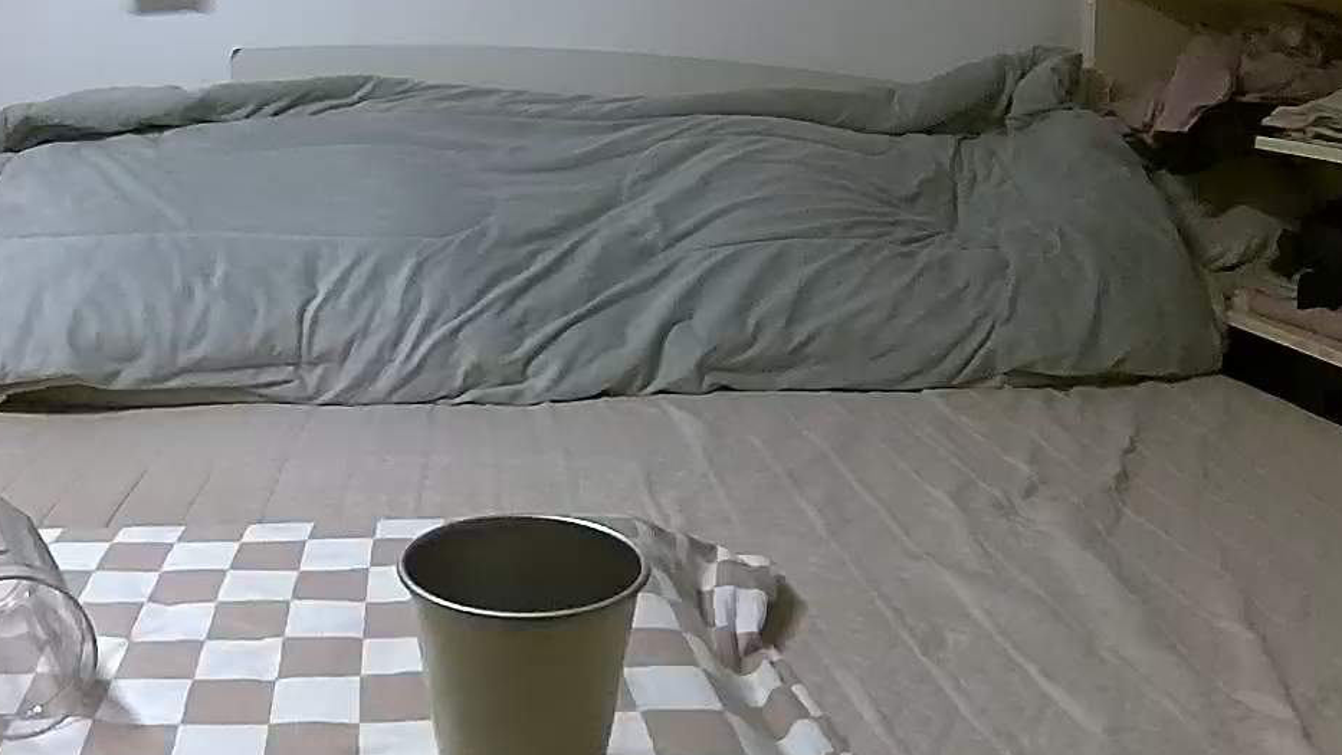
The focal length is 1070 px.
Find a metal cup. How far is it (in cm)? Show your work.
Position in the image: (522, 679)
Edge pixels: (430, 702), (625, 660)
Span in pixels = sqrt((625 - 430)^2 + (702 - 660)^2) = 199 px
Physical span: about 6.6 cm
Depth = focal length * physical span / span in pixels = 1070 * 6.6 / 199 = 35.5 cm
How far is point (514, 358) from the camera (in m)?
1.189
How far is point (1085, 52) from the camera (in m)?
1.516
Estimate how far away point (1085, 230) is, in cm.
126.8
